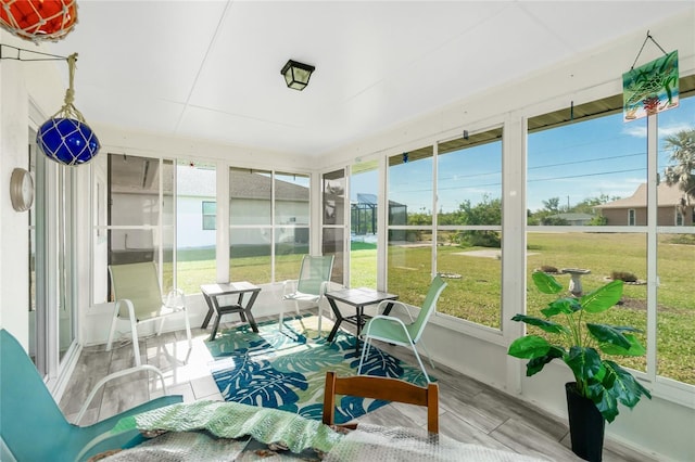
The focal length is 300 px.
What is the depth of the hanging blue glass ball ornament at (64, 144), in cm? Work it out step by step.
Endpoints: (36, 141), (99, 141)
Actual size ~ 33.2 cm
Size in pixels = 99 - 36 = 63 px
Distance = focal length * actual size / size in pixels = 300 * 33.2 / 63 = 158.1 cm
